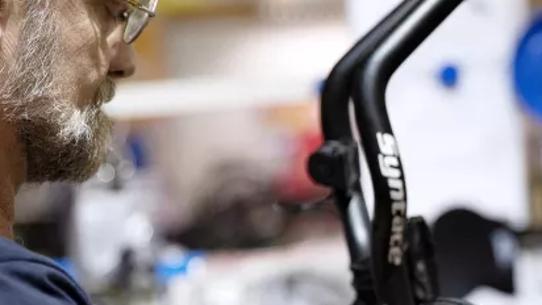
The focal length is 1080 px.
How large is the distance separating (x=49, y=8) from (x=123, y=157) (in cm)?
148

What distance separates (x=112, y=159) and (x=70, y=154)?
1291 millimetres

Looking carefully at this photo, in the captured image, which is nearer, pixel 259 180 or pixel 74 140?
pixel 74 140

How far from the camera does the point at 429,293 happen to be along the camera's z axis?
114 centimetres

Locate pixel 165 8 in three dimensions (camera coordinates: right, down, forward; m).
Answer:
(-0.46, -0.63, 4.86)

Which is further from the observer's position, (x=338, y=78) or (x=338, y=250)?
(x=338, y=250)

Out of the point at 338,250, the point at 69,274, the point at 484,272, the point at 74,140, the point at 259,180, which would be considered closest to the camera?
the point at 69,274

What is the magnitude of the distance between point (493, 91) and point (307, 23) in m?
2.96

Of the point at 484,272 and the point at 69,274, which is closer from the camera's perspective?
the point at 69,274

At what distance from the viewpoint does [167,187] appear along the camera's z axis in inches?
192

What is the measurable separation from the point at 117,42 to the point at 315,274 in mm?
1093

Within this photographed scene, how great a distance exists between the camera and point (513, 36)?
2169mm

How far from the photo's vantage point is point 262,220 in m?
4.30

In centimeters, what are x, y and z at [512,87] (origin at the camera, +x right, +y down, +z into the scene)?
(49, -13, 216)

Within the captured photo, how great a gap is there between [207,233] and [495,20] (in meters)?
2.07

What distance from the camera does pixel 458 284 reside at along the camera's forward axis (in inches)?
77.5

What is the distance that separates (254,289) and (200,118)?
2857mm

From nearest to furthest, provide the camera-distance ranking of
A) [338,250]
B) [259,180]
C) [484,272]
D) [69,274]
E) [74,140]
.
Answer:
[69,274] → [74,140] → [484,272] → [338,250] → [259,180]

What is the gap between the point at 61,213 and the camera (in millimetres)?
2592

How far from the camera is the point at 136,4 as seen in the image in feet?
3.45

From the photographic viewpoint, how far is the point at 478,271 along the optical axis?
6.55 ft

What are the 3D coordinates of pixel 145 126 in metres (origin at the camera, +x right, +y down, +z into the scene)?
(-0.55, -0.11, 4.82)

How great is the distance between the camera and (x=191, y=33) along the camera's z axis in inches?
197
